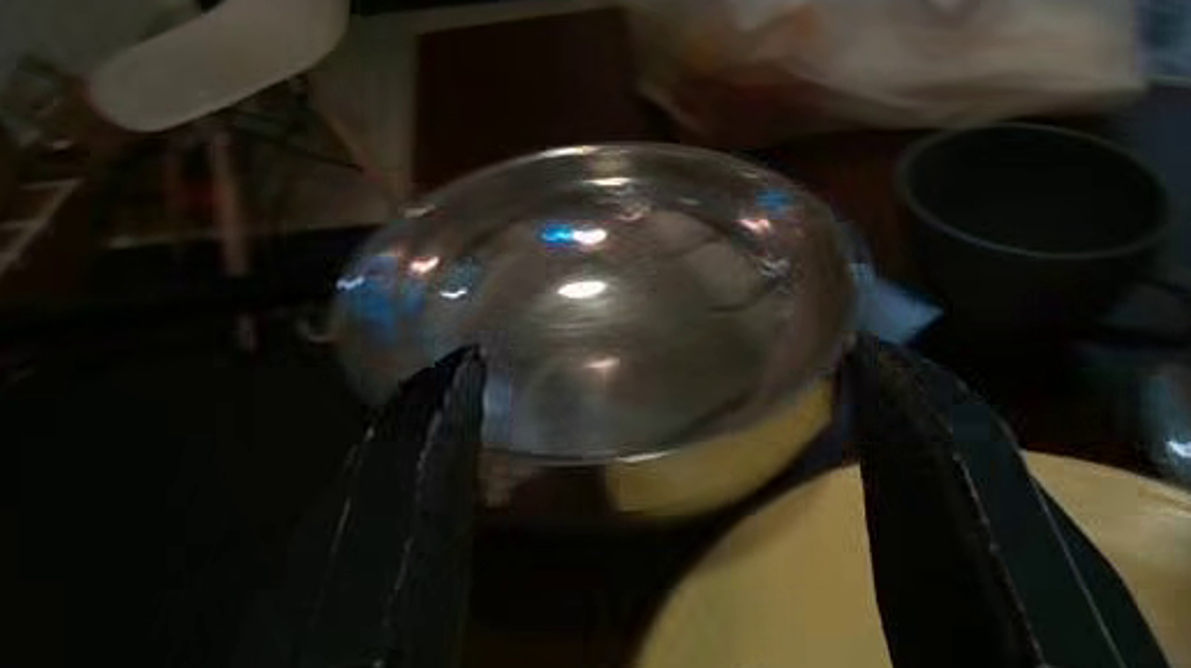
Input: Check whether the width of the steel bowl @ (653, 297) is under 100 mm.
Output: no
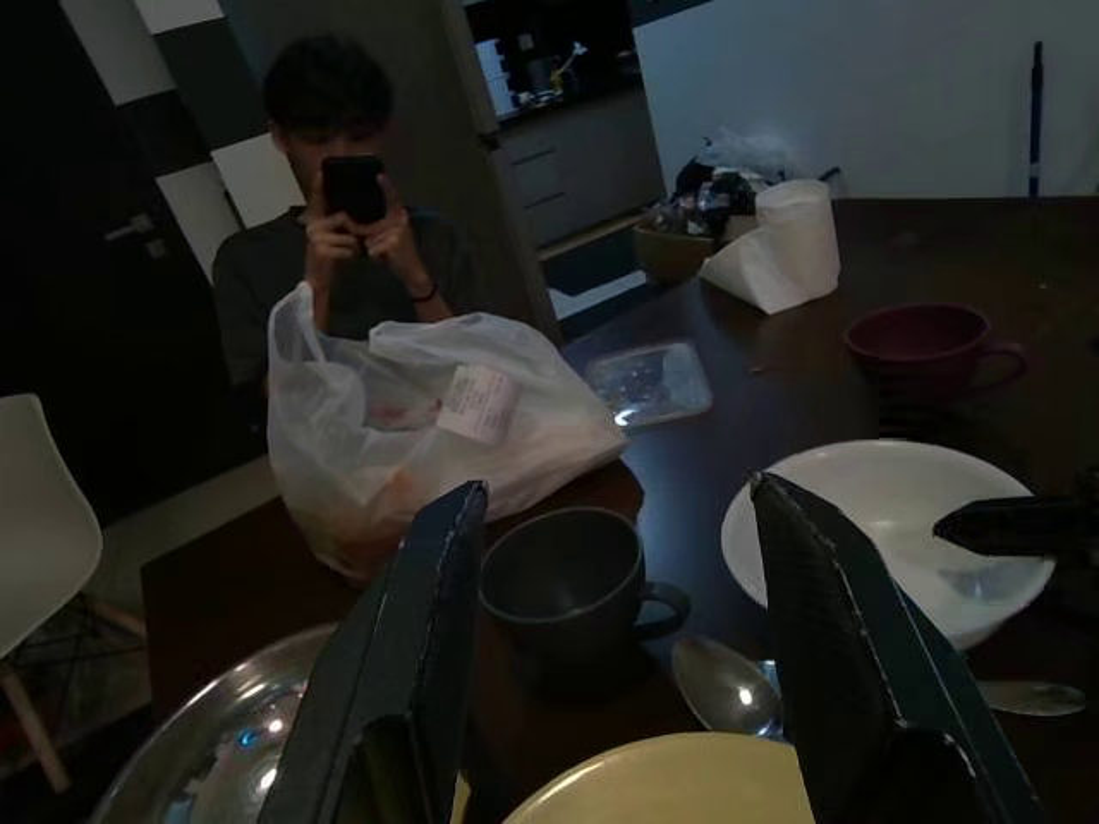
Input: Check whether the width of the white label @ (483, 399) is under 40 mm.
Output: no
